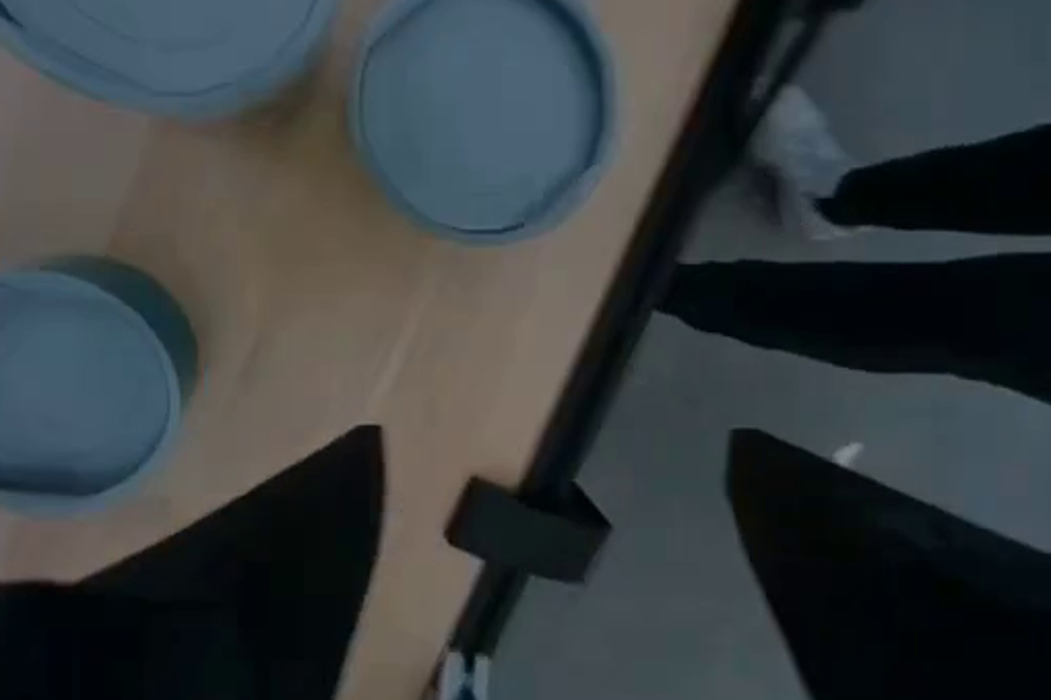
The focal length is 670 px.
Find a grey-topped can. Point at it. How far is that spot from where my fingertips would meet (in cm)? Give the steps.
Where the fingertips would meet: at (568, 462), depth ≈ 11.0 cm
Grey-topped can: at (44, 358), depth ≈ 17.1 cm
Forward = object depth − fingertip depth = 17.1 − 11.0 = 6.1 cm
Right of the fingertips ≈ -13.0 cm
Down from the fingertips ≈ -1.6 cm
Total distance = √(forward² + right² + down²) = √(6.1² + (-13.0)² + (-1.6)²) = 14.4 cm
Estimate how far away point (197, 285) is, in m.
0.20
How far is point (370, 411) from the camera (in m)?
0.23
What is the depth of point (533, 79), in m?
0.17
